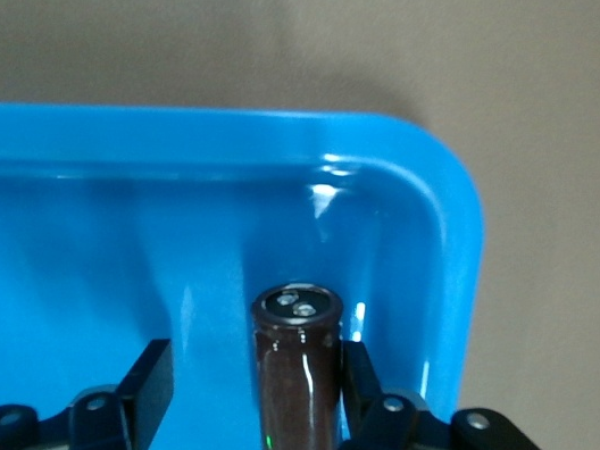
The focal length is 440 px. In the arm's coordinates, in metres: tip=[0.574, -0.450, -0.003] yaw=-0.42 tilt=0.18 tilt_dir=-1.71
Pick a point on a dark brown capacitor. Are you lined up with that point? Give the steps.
Dark brown capacitor: at (296, 384)
Going straight down, the gripper lands at: (255, 378)
Offset right in the picture: about 0.014 m
Offset up in the picture: about 0.016 m
Picture right, in the arm's axes = (cos(yaw), sin(yaw)) = (cos(-0.42), sin(-0.42)) = (0.913, -0.408)
Picture up, in the arm's axes = (-sin(yaw), cos(yaw)) = (0.408, 0.913)
Move = offset right * picture right + offset up * picture up = 0.014 * (0.913, -0.408) + 0.016 * (0.408, 0.913) = (0.019, 0.009) m
Goal = tip + move = (0.574, -0.450) + (0.019, 0.009) = (0.593, -0.441) m
Length of the move = sqrt(0.019^2 + 0.009^2) = 0.021 m
Lined up (within 0.02 m)? 0.021 >= 0.02, so no
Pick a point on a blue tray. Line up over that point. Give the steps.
Blue tray: at (88, 218)
Going straight down, the gripper lands at: (255, 378)
Offset right in the picture: about -0.054 m
Offset up in the picture: about 0.064 m
Picture right, in the arm's axes = (cos(yaw), sin(yaw)) = (cos(-0.42), sin(-0.42)) = (0.913, -0.408)
Picture up, in the arm's axes = (-sin(yaw), cos(yaw)) = (0.408, 0.913)
Move = offset right * picture right + offset up * picture up = -0.054 * (0.913, -0.408) + 0.064 * (0.408, 0.913) = (-0.023, 0.080) m
Goal = tip + move = (0.574, -0.450) + (-0.023, 0.080) = (0.551, -0.370) m
Length of the move = sqrt((-0.023)^2 + 0.080^2) = 0.083 m
Lined up before the move (within 0.02 m)? 0.083 >= 0.02, so no
